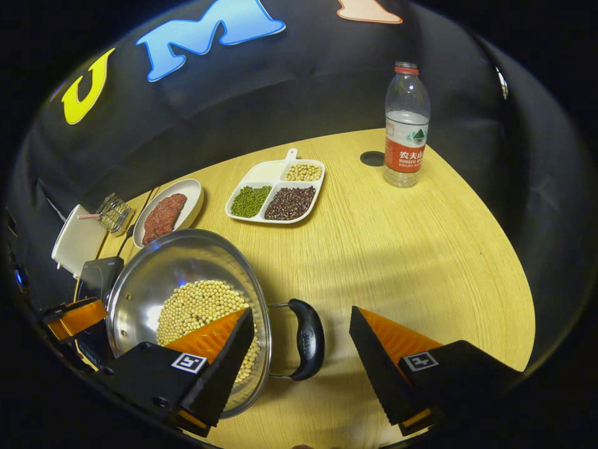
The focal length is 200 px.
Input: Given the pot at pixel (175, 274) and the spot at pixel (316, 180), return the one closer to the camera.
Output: pot at pixel (175, 274)
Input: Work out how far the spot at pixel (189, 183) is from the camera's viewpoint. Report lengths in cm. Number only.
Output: 43.3
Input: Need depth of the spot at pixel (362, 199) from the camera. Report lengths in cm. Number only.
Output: 29.1
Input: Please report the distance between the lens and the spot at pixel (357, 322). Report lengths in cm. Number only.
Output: 12.3
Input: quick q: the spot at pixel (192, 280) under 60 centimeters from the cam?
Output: Yes
